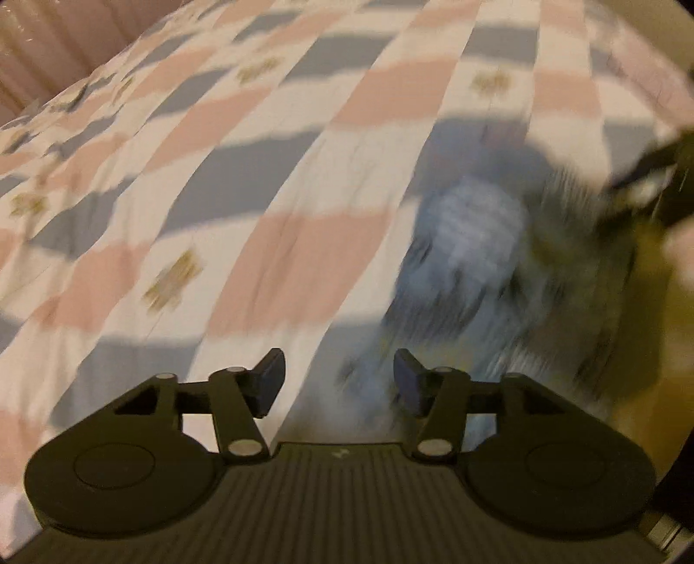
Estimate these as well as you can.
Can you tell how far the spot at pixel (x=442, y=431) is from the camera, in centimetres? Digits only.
6.6
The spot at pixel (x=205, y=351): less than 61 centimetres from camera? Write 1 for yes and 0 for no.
1
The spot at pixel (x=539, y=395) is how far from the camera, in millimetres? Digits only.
77
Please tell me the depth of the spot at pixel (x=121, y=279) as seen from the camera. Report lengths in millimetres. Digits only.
320
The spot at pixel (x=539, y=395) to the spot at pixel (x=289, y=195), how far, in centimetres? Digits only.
29.7
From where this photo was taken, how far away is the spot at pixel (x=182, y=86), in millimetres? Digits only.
456
